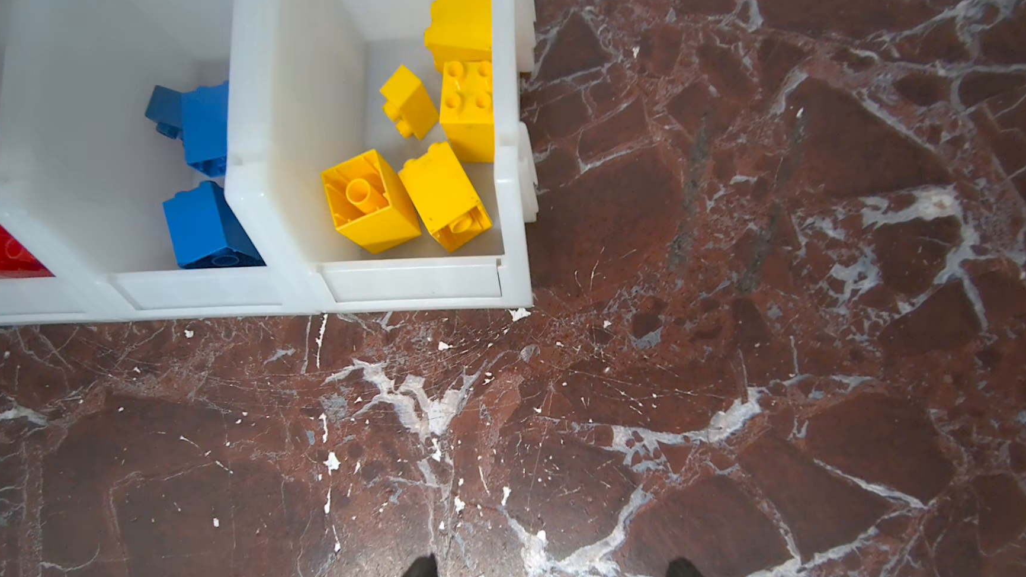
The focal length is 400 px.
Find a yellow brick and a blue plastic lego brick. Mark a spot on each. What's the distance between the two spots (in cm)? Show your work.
Yellow brick: at (432, 175), depth ≈ 21.5 cm
Blue plastic lego brick: at (207, 234), depth ≈ 22.6 cm
Gap in the image plane ≈ 13.3 cm
Depth gap = 22.6 − 21.5 = 1.1 cm
Straight-line distance = √(gap in the image plane² + depth gap²) = √(13.3² + 1.1²) = 13.3 cm
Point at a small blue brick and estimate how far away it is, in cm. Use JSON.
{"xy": [164, 109], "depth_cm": 23.5}
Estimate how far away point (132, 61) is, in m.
0.232
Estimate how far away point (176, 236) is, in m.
0.228
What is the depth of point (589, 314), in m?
0.236
